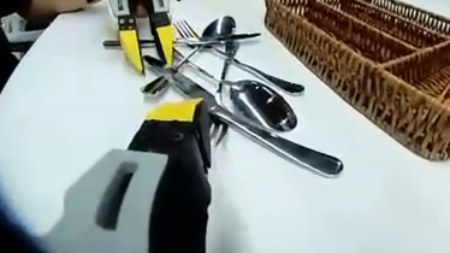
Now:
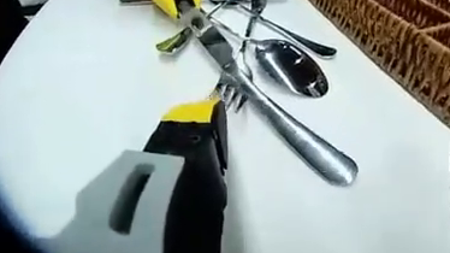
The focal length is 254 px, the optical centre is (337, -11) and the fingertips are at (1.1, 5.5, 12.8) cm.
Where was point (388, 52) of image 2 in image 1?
[351, 86]
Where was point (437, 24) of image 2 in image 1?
[398, 57]
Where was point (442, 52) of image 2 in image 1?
[397, 85]
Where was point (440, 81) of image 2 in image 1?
[400, 110]
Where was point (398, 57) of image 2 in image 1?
[360, 90]
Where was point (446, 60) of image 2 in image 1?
[402, 92]
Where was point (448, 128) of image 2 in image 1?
[410, 152]
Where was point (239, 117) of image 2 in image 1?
[219, 149]
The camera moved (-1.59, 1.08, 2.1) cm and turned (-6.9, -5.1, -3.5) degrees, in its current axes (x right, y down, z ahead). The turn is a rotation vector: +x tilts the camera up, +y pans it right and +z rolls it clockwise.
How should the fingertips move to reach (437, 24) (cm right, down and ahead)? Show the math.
Match in image 1: (398, 57)
Lens distortion: too large to triangulate
Estimated depth ≈ 27.1 cm
Right of the camera ≈ 11.4 cm
Down from the camera ≈ 4.0 cm
From the fingertips = (right, down, depth) − fingertips = (11.4, 4.0, 27.1) − (1.1, 5.5, 12.8) = (10.3, -1.5, 14.3) cm
Between the fingers? no
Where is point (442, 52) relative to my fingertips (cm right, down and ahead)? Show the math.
Match in image 1: (397, 85)
Lens distortion: too large to triangulate
Estimated depth ≈ 17.3 cm
Right of the camera ≈ 7.8 cm
Down from the camera ≈ 4.7 cm
From the fingertips = (right, down, depth) − fingertips = (7.8, 4.7, 17.3) − (1.1, 5.5, 12.8) = (6.7, -0.8, 4.5) cm
Between the fingers? no
